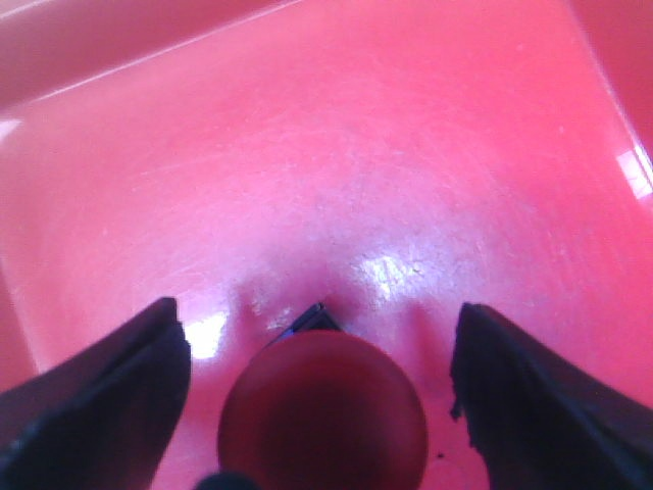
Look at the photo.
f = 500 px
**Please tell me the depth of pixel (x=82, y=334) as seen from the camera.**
6.6 inches or so.

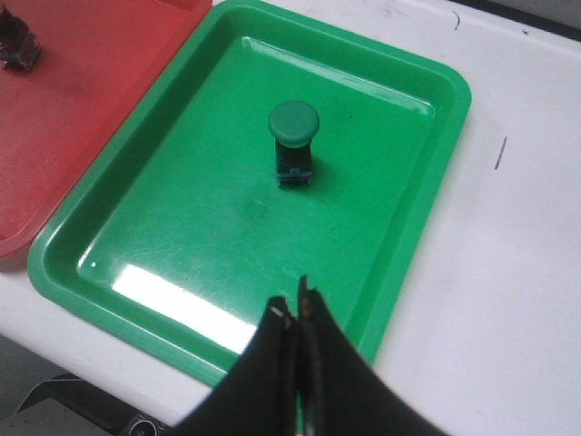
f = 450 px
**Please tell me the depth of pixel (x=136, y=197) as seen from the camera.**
15.0 inches or so.

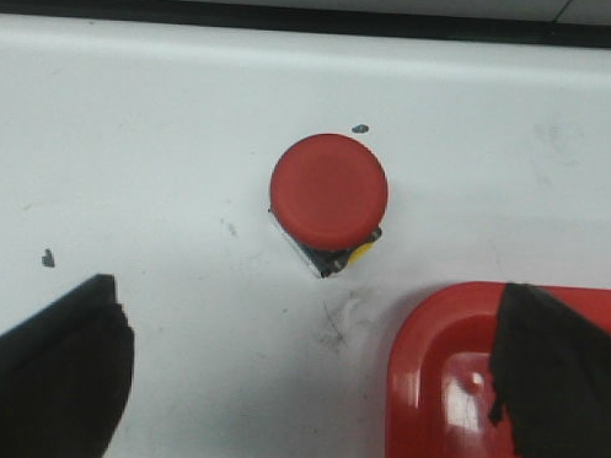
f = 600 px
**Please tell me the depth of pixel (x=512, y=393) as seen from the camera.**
4.0 inches or so.

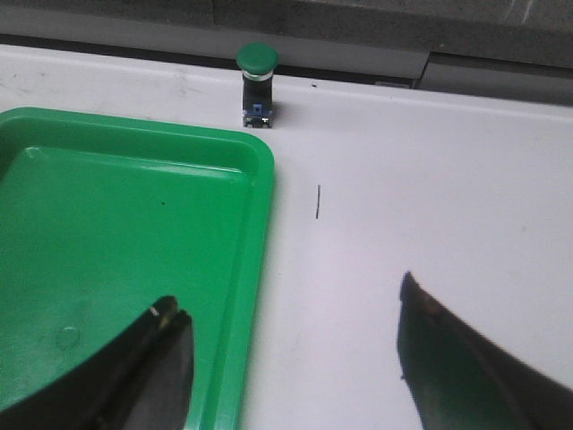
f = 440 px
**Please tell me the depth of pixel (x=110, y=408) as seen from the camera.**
2.7 inches or so.

